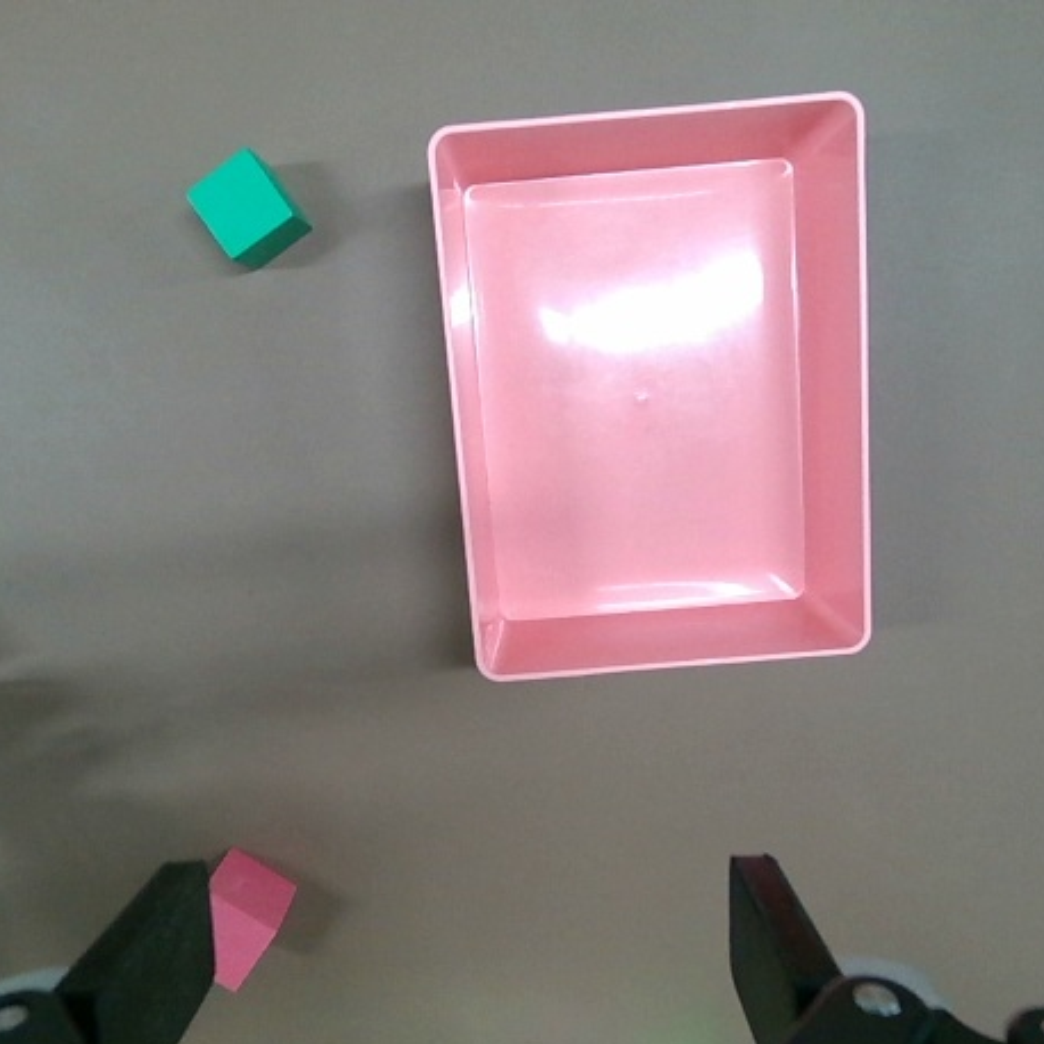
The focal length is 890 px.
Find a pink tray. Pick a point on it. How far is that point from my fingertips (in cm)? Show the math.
Where the fingertips would meet: pixel (471, 871), depth ~ 16.4 cm
Pink tray: pixel (833, 386), depth ~ 54.8 cm
Forward = object depth - fingertip depth = 54.8 - 16.4 = 38.4 cm
Right of the fingertips ~ 20.0 cm
Down from the fingertips ~ -16.2 cm
Straight-line distance = sqrt(forward**2 + right**2 + down**2) = sqrt(38.4**2 + 20.0**2 + (-16.2)**2) = 46.2 cm
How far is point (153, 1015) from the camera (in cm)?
12.6
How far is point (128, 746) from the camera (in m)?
0.656
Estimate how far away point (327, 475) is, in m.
0.616
